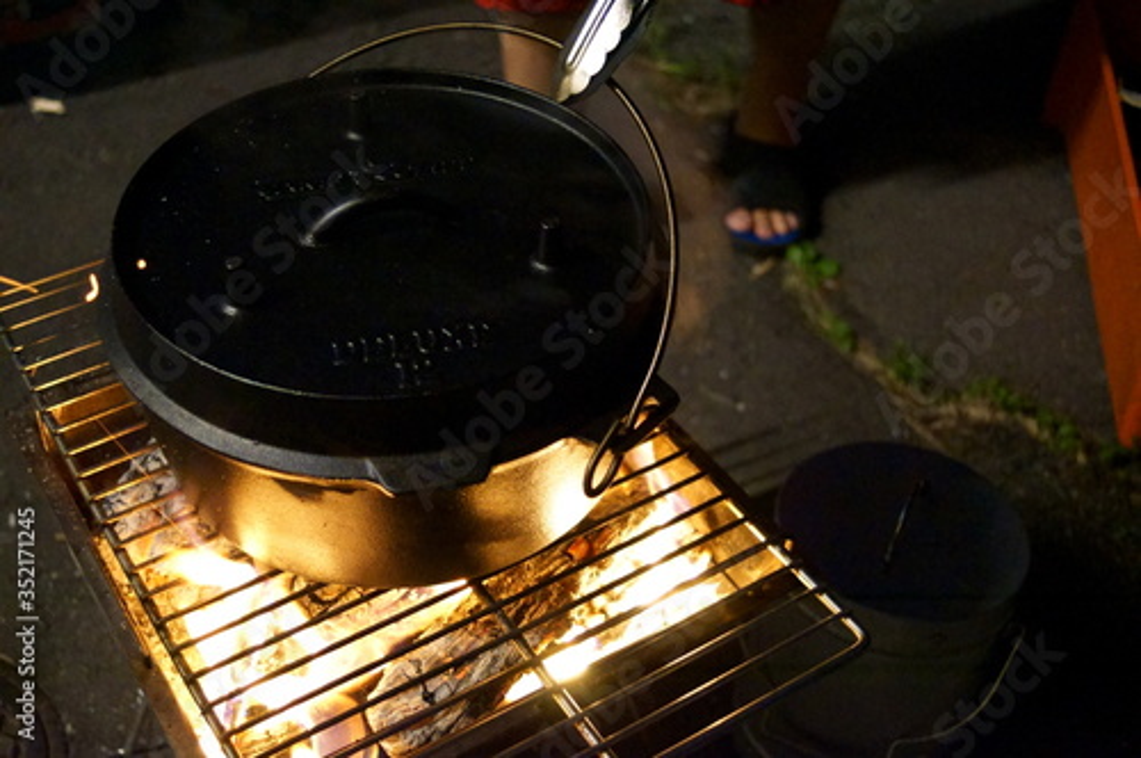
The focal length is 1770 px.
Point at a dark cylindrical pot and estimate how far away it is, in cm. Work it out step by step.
Pixel: (386, 320)
Edges: (108, 329), (665, 307)
Size in pixels = sqrt((665 - 108)^2 + (329 - 307)^2) = 557 px
Real size: about 30.5 cm
Distance = focal length * real size / size in pixels = 1770 * 30.5 / 557 = 96.9 cm
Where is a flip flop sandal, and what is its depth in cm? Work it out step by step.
Pixel: (767, 190)
Edges: (749, 140), (788, 245)
Size in pixels = sqrt((788 - 749)^2 + (245 - 140)^2) = 112 px
Real size: about 11.3 cm
Distance = focal length * real size / size in pixels = 1770 * 11.3 / 112 = 178.6 cm
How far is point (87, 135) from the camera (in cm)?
190.3
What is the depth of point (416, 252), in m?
0.974
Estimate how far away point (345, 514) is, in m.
0.958
